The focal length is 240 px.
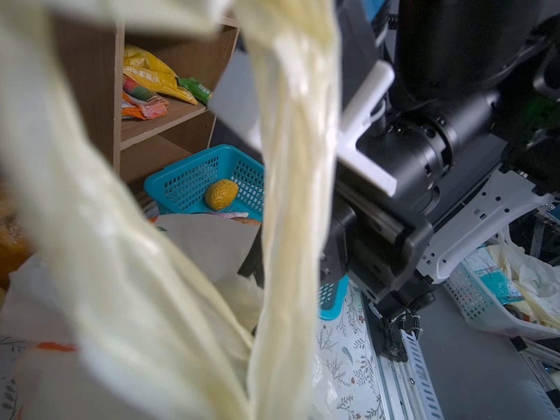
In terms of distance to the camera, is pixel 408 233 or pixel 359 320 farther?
pixel 359 320

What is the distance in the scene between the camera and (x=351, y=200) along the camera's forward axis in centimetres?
12.9

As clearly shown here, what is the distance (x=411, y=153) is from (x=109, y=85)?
291 mm

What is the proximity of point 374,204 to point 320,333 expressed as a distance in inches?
14.92

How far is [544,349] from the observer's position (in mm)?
692

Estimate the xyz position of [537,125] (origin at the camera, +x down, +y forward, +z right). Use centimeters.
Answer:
(-5.0, 15.8, 16.3)

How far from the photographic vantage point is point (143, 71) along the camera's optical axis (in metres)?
0.386

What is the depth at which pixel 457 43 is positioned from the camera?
11.5cm

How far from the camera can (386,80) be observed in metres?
0.078

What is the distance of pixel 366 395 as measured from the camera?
39.1 centimetres

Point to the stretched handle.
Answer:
(295,182)

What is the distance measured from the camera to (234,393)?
0.088 metres

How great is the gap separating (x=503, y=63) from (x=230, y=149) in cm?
48.2

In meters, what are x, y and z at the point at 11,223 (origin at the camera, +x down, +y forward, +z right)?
(0.014, 0.244, -0.296)

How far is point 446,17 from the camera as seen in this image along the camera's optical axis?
109 millimetres

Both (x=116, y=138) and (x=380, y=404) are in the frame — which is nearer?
(x=116, y=138)

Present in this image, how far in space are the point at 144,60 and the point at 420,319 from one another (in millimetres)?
778

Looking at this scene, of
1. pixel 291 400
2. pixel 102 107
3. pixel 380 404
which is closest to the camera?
pixel 291 400
